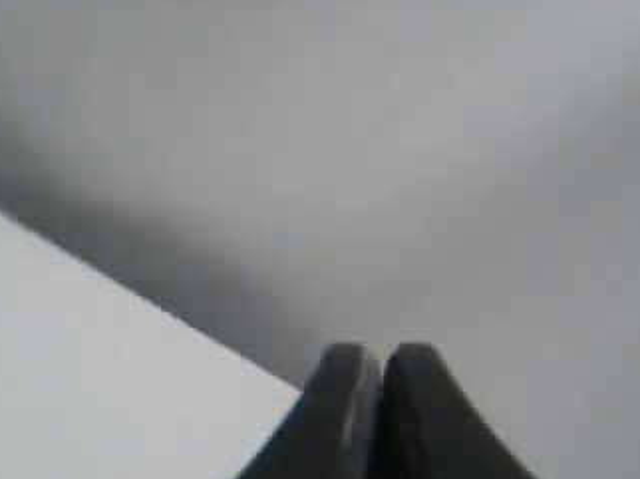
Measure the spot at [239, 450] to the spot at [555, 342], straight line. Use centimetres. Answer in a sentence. The estimated distance from the spot at [555, 342] to the spot at [239, 450] is 24.0 cm.
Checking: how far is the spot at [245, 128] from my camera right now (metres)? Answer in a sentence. The spot at [245, 128] lies at roughly 0.744 m from the camera.
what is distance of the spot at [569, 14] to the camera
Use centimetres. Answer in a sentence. The distance from the camera to the spot at [569, 14] is 60.8 cm.
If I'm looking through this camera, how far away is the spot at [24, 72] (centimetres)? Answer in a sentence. The spot at [24, 72] appears at a camera distance of 80.1 cm.
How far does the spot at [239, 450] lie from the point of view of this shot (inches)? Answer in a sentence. From the lens, the spot at [239, 450] is about 27.9 in away.
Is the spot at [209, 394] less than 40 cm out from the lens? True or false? False
